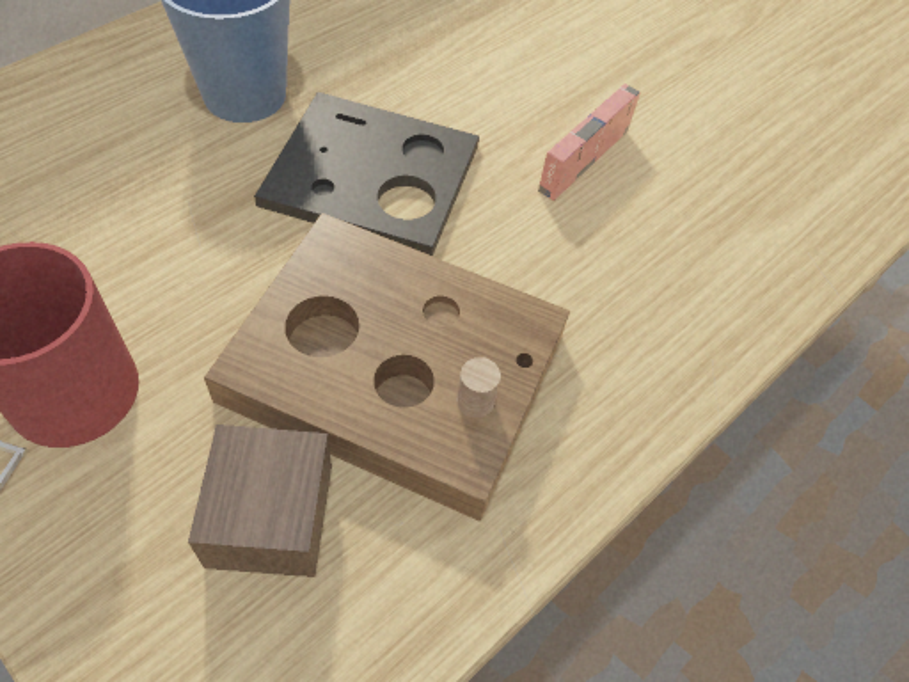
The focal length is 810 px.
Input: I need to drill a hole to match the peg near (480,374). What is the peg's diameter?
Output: Approximately 0.021 m.
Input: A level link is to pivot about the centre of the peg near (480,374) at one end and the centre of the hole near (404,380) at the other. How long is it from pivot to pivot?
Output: Approximately 0.041 m.
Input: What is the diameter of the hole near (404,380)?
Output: Approximately 0.034 m.
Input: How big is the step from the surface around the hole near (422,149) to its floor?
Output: Approximately 0.006 m.
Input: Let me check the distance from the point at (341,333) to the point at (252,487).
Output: Approximately 0.123 m.
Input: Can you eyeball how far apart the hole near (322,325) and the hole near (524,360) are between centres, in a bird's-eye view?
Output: Approximately 0.118 m.
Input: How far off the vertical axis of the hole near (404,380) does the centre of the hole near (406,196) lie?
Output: Approximately 0.153 m.
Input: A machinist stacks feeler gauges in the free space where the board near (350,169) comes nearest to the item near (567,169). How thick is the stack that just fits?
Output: Approximately 0.052 m.
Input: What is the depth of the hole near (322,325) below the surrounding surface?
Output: Approximately 0.020 m.
